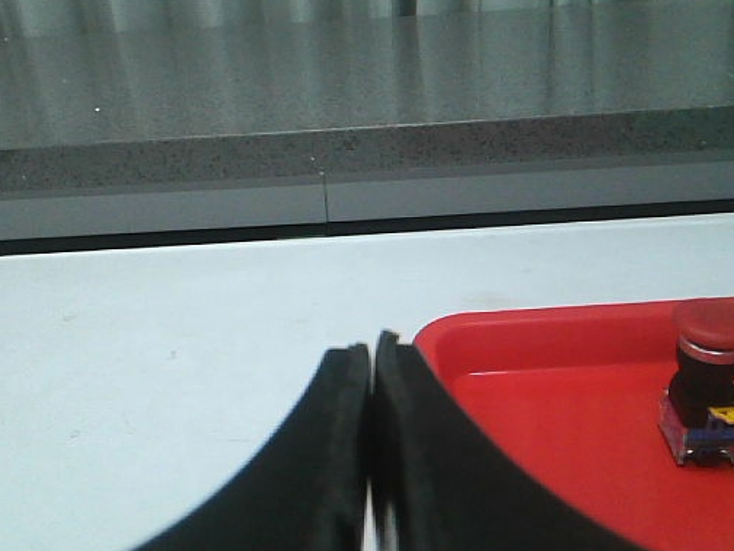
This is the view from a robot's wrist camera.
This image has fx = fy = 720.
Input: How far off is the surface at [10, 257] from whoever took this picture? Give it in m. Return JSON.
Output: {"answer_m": 0.615}
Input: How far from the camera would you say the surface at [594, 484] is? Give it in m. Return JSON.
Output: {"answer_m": 0.352}
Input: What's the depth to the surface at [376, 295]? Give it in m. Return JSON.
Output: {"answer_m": 0.529}
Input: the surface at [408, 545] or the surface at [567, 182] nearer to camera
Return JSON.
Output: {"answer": "surface at [408, 545]"}
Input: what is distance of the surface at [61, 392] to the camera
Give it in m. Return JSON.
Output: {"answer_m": 0.447}
